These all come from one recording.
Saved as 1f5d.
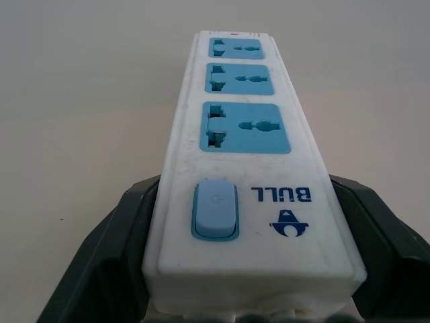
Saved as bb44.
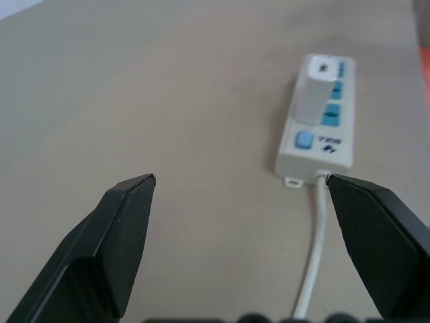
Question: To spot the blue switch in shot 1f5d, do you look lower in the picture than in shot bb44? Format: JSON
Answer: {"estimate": "yes"}

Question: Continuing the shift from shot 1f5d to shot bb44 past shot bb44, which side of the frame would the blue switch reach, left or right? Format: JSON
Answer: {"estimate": "right"}

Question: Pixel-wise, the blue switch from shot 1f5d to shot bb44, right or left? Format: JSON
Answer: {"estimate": "right"}

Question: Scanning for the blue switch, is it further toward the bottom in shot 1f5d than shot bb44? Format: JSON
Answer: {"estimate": "yes"}

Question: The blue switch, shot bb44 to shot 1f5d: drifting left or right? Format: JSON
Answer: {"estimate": "left"}

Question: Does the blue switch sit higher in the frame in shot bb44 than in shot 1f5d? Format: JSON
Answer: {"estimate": "yes"}

